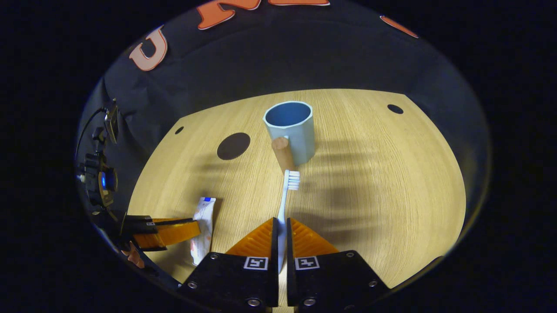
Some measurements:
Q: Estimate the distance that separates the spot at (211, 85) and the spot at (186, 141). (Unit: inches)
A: 10.5
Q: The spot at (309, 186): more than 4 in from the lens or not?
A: Yes
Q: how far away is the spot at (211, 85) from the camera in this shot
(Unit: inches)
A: 17.0
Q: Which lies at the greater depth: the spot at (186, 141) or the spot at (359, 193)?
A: spot at (186, 141)
